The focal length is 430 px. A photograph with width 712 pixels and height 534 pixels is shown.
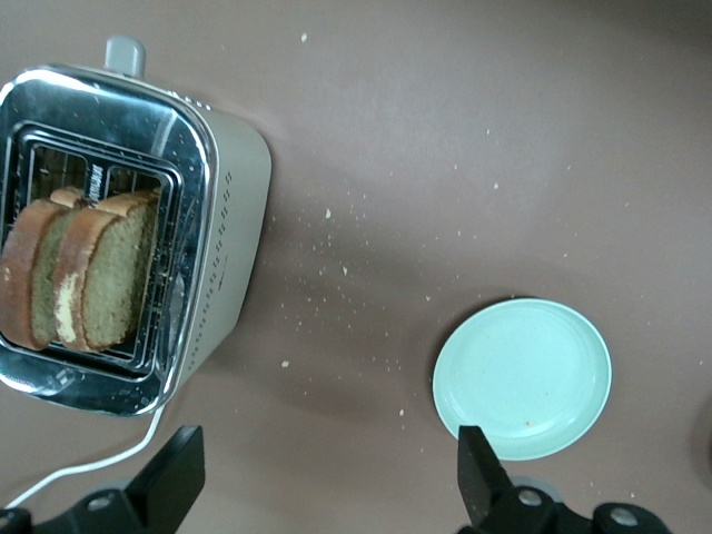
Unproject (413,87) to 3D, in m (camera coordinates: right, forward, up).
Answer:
(0.054, 0.436, 0.187)

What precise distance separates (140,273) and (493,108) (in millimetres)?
362

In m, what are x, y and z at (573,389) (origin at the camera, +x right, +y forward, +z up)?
(0.249, 0.499, -0.137)

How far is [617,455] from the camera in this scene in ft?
1.72

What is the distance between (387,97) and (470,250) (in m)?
0.18

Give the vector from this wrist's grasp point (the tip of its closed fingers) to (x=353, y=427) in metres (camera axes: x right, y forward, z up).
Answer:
(0.002, 0.364, -0.129)

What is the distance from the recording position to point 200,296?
321 millimetres

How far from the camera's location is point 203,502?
563mm

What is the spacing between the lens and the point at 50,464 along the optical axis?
1.831 ft

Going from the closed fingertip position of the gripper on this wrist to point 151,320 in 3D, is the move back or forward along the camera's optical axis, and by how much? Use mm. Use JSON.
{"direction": "forward", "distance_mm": 150}

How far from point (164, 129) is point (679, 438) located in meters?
0.64

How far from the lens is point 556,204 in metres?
0.46

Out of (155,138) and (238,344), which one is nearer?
(155,138)

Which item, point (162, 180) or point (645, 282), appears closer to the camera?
point (162, 180)

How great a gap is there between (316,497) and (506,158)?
18.63 inches

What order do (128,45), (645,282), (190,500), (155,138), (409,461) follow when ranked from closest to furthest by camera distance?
(190,500), (155,138), (128,45), (645,282), (409,461)

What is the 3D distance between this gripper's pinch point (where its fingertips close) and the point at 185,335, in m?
0.20

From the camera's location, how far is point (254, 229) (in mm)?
430

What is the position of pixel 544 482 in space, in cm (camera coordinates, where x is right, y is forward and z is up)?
(23.2, 53.8, -26.5)

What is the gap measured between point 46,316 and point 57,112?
133 millimetres

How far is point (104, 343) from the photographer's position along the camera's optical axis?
11.55 inches

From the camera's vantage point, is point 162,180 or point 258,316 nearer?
point 162,180

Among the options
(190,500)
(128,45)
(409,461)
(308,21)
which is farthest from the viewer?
(409,461)

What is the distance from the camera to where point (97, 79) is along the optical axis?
0.896 ft

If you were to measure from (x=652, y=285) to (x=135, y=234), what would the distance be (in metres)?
0.51

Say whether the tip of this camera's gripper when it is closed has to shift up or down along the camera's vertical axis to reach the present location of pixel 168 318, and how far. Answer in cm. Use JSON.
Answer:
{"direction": "up", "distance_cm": 2.8}

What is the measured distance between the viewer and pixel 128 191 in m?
0.30
